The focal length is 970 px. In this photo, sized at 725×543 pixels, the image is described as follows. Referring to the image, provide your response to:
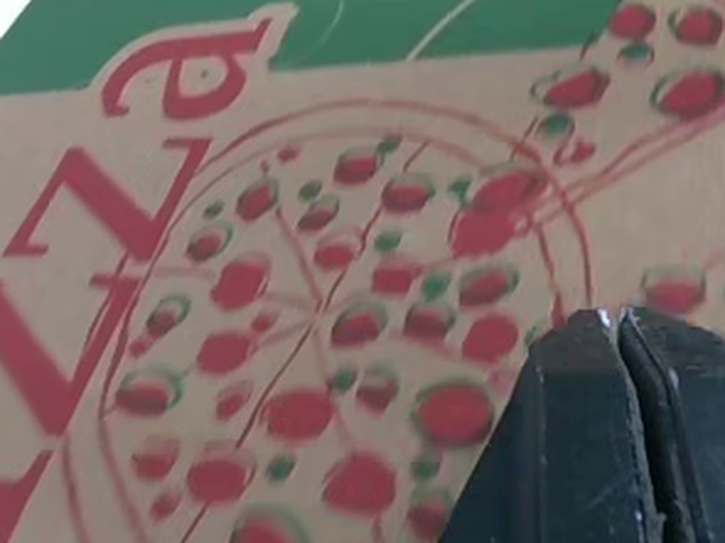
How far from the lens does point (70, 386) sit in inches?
5.75

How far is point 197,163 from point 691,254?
0.09 meters

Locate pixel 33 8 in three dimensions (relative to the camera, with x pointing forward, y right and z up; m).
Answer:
(0.226, -0.071, 0.058)

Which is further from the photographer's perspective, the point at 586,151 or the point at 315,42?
the point at 315,42

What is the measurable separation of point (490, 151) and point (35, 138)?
0.09 metres

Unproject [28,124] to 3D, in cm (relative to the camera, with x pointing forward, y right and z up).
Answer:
(19.8, -6.3, 2.8)

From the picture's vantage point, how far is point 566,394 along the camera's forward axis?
7.4 cm

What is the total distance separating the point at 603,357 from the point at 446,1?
11.5 centimetres

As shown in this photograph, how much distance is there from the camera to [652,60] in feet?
0.49

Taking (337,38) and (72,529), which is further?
(337,38)

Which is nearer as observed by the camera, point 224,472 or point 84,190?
point 224,472

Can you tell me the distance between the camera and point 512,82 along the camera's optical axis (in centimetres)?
15.8

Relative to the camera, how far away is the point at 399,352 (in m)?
0.13

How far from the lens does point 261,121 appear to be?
175mm

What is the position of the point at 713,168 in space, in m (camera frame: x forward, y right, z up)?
(0.129, 0.049, 0.014)

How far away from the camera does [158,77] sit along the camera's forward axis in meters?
0.20

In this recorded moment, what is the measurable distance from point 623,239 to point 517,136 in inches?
1.14

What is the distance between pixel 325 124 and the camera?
16.8 centimetres

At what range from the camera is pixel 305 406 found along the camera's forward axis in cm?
13.0

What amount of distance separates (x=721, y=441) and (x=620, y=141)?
0.08 metres
